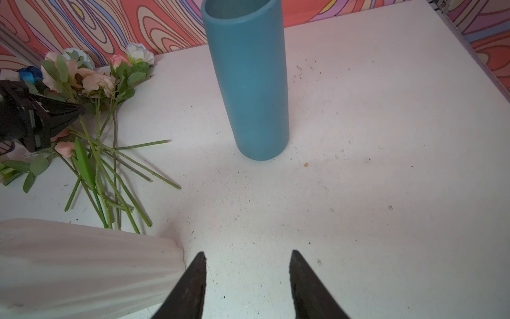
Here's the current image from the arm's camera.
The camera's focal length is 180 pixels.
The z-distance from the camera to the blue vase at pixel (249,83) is 18.8 centimeters.
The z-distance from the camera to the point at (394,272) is 22.6 centimeters.
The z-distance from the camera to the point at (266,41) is 16.1 centimeters.
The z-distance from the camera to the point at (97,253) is 15.7 centimeters.
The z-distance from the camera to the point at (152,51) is 58.8 centimeters.
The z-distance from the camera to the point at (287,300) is 23.6 centimeters.
